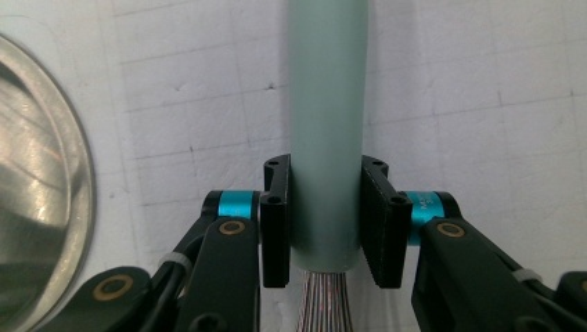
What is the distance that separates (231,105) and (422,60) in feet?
0.245

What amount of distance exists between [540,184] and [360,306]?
8.1cm

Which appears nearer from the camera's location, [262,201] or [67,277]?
[262,201]

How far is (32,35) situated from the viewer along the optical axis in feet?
0.409

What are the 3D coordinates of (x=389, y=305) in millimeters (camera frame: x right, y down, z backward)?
(37, 54, -117)

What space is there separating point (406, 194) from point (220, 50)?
8.8cm

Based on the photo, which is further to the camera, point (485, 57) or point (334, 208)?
point (485, 57)

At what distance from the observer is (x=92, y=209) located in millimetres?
124

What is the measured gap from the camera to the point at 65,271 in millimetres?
125

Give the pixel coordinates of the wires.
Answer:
(321, 306)

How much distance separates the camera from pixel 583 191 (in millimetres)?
109

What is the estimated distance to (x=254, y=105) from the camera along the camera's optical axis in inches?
4.64

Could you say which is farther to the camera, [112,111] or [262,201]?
[112,111]

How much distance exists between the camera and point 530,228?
0.111 m

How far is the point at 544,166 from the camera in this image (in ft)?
0.359

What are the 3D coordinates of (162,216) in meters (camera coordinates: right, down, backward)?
(-0.054, 0.021, -0.123)

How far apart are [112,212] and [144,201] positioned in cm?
1.5

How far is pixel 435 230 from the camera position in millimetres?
67

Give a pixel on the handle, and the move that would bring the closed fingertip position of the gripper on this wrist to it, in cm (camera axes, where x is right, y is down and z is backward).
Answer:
(326,104), offset (-0.1, -2.4, 3.1)
